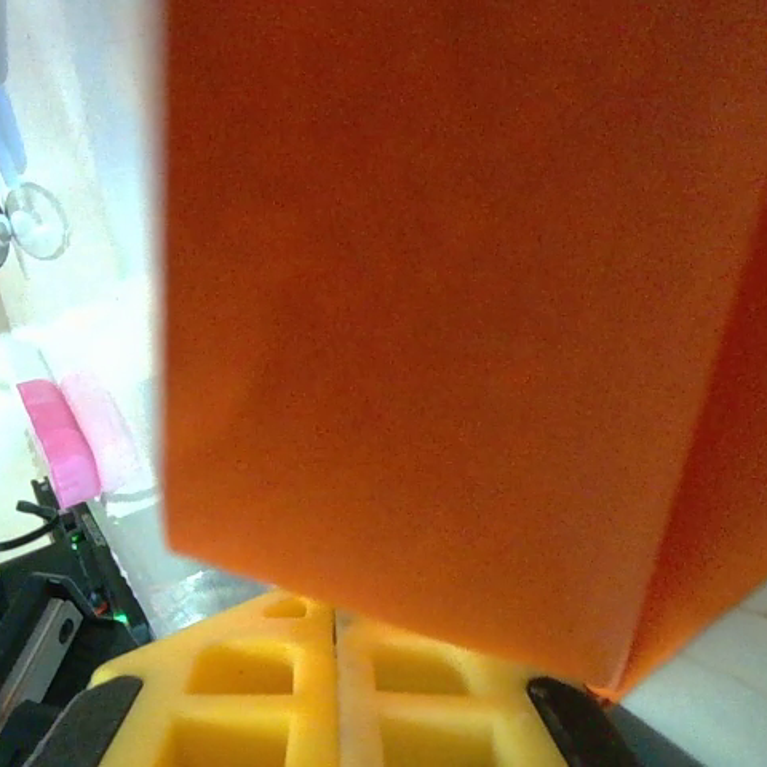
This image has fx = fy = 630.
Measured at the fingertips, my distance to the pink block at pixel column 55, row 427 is 30 cm.
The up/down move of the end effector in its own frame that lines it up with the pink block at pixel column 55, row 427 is 11 cm down.
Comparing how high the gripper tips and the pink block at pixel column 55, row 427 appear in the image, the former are lower.
